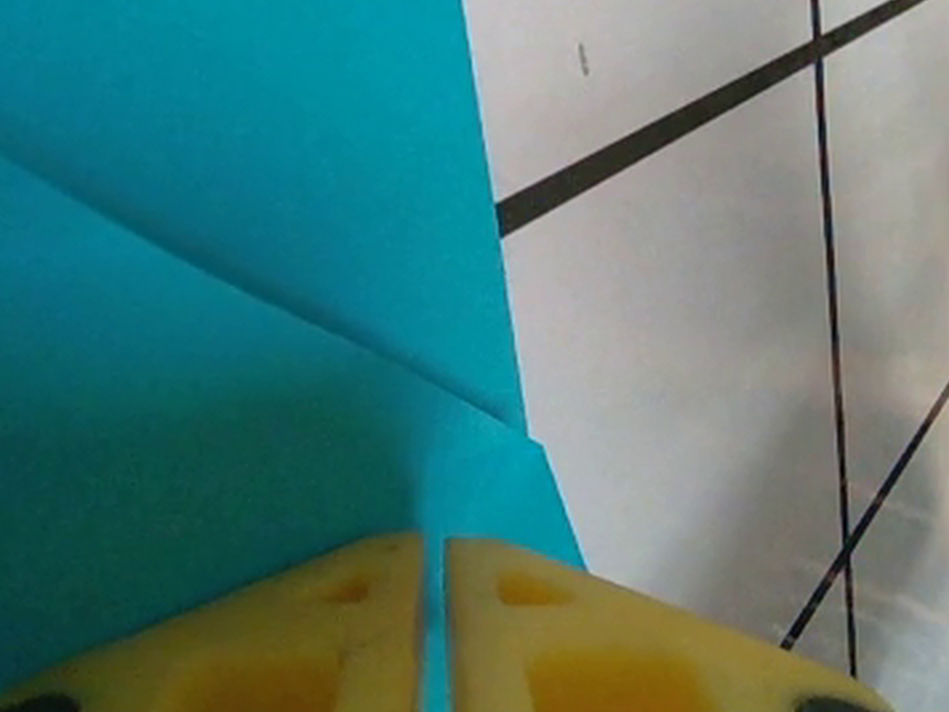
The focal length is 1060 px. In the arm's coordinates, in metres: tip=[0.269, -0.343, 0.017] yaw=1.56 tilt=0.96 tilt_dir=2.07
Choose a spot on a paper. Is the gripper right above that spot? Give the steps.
Paper: at (99, 305)
Where the gripper would land: (356, 563)
Error right in the picture ≈ -0.031 m
Error up in the picture ≈ 0.029 m
Picture right, in the arm's axes = (cos(yaw), sin(yaw)) = (cos(1.56), sin(1.56)) = (0.011, 1.000)
Picture up, in the arm's axes = (-sin(yaw), cos(yaw)) = (-1.000, 0.011)
Move = error right × picture right + error up × picture up = -0.031 × (0.011, 1.000) + 0.029 × (-1.000, 0.011) = (-0.029, -0.031) m
Goal = tip + move = (0.269, -0.343) + (-0.029, -0.031) = (0.240, -0.374) m
Length of the move = √((-0.029)² + (-0.031)²) = 0.042 m
Lined up (within 0.02 m)? 0.042 ≥ 0.02, so no
